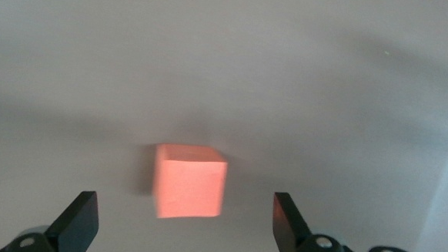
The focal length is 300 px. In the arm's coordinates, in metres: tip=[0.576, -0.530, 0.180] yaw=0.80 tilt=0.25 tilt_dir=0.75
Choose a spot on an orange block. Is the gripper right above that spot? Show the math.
Orange block: pixel (190, 172)
Going straight down, the gripper lands at: (155, 136)
Offset right in the picture ≈ 0.027 m
Offset up in the picture ≈ -0.022 m
Picture right, in the arm's axes = (cos(yaw), sin(yaw)) = (cos(0.80), sin(0.80)) = (0.697, 0.717)
Picture up, in the arm's axes = (-sin(yaw), cos(yaw)) = (-0.717, 0.697)
Move = offset right × picture right + offset up × picture up = 0.027 × (0.697, 0.717) + (-0.022) × (-0.717, 0.697) = (0.035, 0.004) m
Target = tip + move = (0.576, -0.530) + (0.035, 0.004) = (0.611, -0.526) m
Distance to move = √(0.035² + 0.004²) = 0.035 m
Lined up (within 0.02 m)? 0.035 ≥ 0.02, so no
